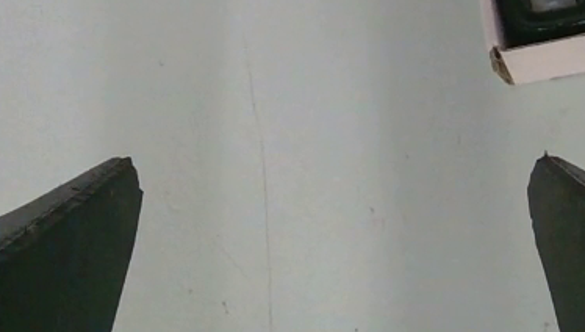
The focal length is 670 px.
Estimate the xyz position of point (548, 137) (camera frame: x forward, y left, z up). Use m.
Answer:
(0.347, -0.135, 0.015)

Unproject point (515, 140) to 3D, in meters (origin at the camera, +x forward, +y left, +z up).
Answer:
(0.354, -0.119, 0.014)

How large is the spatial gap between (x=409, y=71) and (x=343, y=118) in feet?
0.156

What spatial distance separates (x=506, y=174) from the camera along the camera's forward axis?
0.353 m

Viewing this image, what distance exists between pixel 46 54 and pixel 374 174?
0.279 metres

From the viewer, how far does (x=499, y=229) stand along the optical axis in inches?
13.77

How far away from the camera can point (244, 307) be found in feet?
1.330

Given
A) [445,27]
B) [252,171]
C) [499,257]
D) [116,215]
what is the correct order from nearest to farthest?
[116,215]
[499,257]
[445,27]
[252,171]

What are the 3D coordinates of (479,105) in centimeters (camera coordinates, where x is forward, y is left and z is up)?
(36.5, -10.4, 3.3)

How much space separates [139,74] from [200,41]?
2.03 inches

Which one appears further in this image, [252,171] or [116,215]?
[252,171]

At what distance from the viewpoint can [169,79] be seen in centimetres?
45.8

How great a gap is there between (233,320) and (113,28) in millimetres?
227

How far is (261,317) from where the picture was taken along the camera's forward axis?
0.400 m

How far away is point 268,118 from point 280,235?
0.238 ft

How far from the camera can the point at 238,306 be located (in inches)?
16.03

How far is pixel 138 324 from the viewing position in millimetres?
434

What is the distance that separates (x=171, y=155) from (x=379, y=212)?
0.485ft

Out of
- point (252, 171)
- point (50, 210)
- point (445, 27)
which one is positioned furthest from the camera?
point (252, 171)

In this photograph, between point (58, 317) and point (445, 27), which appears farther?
point (445, 27)

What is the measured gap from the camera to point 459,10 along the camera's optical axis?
0.379 metres

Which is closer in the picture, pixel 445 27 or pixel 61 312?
pixel 61 312

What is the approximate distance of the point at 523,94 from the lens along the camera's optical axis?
35.6 cm
